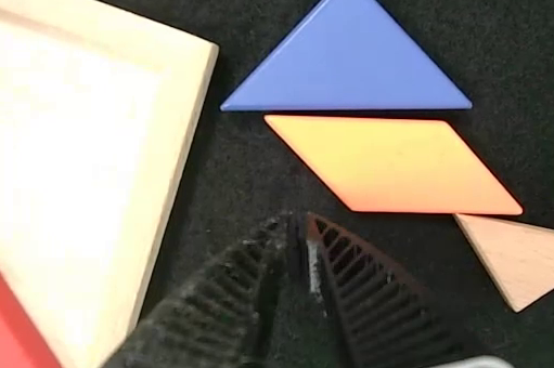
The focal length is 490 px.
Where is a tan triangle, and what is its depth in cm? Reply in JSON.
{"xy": [532, 255], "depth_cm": 14.2}
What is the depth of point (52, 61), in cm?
13.2
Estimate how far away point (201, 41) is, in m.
0.128
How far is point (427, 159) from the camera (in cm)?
13.5
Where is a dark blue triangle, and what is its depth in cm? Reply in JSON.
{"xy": [348, 57], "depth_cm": 13.0}
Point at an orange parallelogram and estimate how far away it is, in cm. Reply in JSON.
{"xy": [391, 166], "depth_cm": 13.4}
